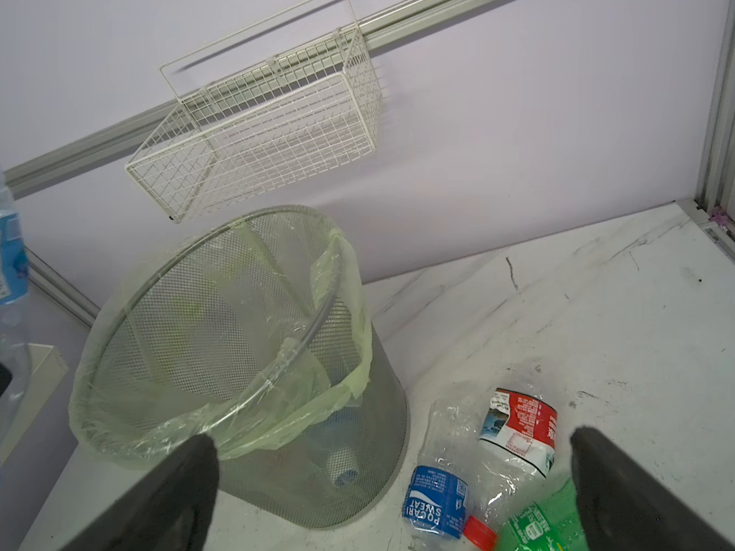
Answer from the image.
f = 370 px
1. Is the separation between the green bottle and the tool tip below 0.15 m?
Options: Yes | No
No
